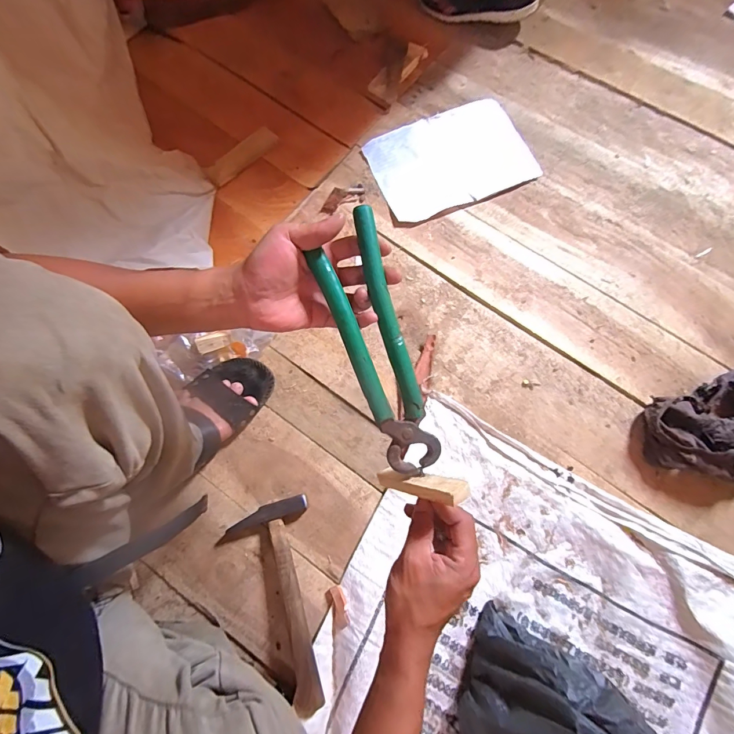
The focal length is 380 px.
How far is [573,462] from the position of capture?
0.588 m

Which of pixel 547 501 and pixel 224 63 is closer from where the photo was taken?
pixel 547 501

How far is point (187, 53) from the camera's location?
2.676 feet

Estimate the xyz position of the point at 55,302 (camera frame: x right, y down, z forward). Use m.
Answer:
(-0.166, -0.034, 0.205)

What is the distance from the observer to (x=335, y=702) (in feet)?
1.671

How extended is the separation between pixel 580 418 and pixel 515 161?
0.478m

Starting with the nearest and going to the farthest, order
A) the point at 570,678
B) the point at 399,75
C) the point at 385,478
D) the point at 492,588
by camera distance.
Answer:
the point at 385,478, the point at 570,678, the point at 492,588, the point at 399,75

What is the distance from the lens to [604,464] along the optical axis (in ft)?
1.929

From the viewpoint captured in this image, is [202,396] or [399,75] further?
[399,75]

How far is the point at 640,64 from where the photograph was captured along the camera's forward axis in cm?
76.6

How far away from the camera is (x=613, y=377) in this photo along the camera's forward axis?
61.8cm

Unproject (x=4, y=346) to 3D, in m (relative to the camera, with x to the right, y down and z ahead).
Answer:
(-0.172, -0.010, 0.183)

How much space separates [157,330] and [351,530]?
15.14 inches

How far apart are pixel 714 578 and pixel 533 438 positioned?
0.300 m

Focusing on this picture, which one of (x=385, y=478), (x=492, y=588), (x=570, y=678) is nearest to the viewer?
(x=385, y=478)

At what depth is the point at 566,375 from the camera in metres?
0.620

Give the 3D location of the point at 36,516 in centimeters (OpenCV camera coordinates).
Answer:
(-20.6, 9.3, 24.0)

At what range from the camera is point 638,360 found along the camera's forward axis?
2.047ft

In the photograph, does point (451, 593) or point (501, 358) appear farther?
point (501, 358)

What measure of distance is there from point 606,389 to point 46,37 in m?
1.018

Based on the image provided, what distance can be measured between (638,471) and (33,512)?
709 millimetres

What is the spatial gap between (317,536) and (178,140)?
0.800 m

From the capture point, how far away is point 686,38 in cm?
78.6
